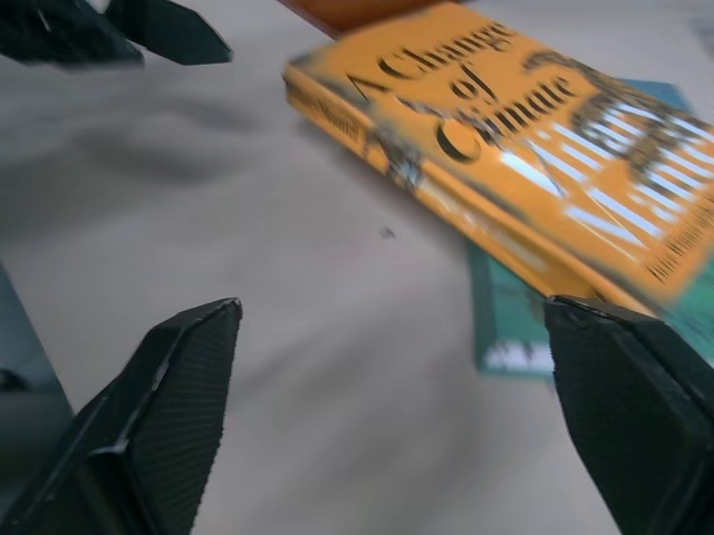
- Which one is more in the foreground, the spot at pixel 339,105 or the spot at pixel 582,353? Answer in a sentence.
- From the camera's viewpoint, the closer of the spot at pixel 339,105 and the spot at pixel 582,353 is the spot at pixel 582,353.
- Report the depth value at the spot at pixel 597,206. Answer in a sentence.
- Along the camera's viewing axis, the spot at pixel 597,206 is 202 millimetres out.
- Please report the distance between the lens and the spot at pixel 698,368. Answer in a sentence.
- The scene depth at the spot at pixel 698,368 is 63 millimetres.
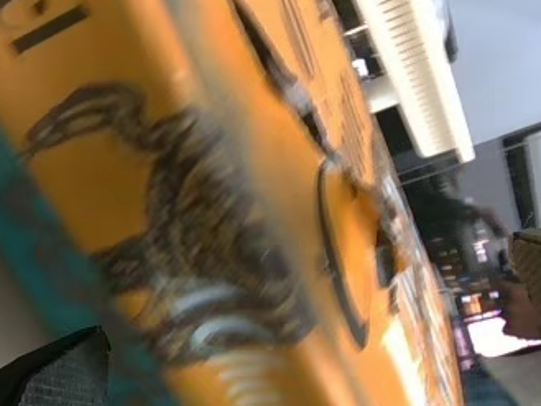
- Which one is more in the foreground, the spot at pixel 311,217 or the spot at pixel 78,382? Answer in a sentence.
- From the camera's viewpoint, the closer of the spot at pixel 311,217 and the spot at pixel 78,382 is the spot at pixel 78,382.
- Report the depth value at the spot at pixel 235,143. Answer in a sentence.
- Along the camera's viewing axis, the spot at pixel 235,143 is 95 millimetres out.
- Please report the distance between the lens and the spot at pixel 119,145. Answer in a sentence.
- The scene depth at the spot at pixel 119,145 is 92 millimetres.
